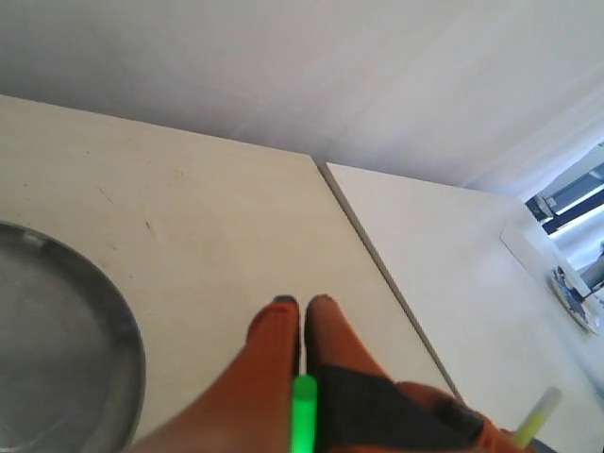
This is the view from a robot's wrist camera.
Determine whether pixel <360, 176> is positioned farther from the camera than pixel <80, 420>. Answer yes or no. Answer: Yes.
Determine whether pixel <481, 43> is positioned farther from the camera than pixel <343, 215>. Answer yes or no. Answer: Yes.
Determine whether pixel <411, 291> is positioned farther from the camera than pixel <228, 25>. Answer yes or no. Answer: Yes.
